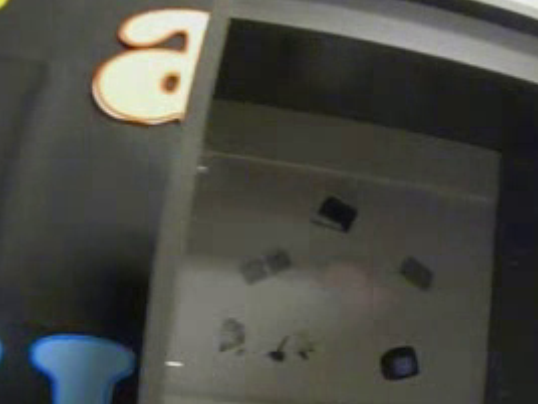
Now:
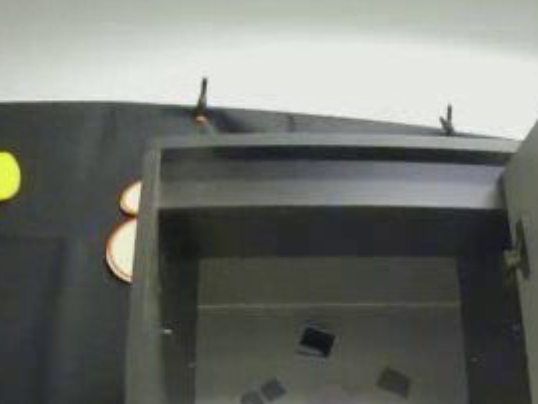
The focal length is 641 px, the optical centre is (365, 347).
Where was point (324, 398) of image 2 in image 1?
[335, 280]
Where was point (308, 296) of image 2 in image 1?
[335, 162]
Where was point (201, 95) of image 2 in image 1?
out of view
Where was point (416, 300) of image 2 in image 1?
[450, 187]
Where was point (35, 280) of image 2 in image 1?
[4, 105]
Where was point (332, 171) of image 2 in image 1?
[445, 23]
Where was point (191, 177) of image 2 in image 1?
out of view
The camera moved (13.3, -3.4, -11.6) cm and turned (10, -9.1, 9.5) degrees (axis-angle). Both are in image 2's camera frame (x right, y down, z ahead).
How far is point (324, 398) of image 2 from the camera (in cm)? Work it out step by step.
In image 1: (335, 280)
Lens distortion: too large to triangulate
Depth by eye ≈ 82.3 cm
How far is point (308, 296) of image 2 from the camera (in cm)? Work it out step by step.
In image 1: (335, 162)
Lens distortion: too large to triangulate
Depth by eye ≈ 85.8 cm
